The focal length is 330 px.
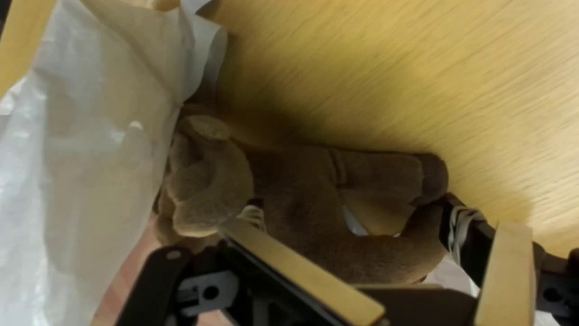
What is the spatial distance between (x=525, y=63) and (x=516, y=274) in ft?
0.415

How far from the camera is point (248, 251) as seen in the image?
10.6 cm

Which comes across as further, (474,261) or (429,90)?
(429,90)

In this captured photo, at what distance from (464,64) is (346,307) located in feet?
0.511

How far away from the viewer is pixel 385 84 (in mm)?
192

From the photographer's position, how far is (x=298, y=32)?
0.189 meters

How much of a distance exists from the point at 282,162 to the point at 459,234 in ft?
0.303

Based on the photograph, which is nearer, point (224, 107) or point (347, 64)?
point (347, 64)

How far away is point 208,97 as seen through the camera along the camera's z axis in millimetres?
215

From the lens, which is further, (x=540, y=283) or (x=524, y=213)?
(x=524, y=213)

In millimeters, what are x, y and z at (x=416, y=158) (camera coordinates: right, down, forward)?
(75, -4, 199)

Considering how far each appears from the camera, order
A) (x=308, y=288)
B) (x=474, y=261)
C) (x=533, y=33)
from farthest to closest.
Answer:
1. (x=533, y=33)
2. (x=474, y=261)
3. (x=308, y=288)

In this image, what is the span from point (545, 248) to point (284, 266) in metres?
0.217

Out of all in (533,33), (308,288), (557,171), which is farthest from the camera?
(557,171)

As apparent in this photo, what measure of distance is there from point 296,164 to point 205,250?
0.264ft

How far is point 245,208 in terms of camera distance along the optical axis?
0.147 metres

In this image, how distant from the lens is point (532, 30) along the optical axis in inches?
6.37

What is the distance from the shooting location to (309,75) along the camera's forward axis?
200 mm

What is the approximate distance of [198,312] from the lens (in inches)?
4.30

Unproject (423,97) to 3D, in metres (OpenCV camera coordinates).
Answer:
(0.076, -0.039, 0.190)

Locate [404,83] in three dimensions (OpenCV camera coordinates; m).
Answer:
(0.064, -0.046, 0.189)

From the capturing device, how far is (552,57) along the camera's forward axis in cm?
16.6

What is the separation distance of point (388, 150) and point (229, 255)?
0.140 meters
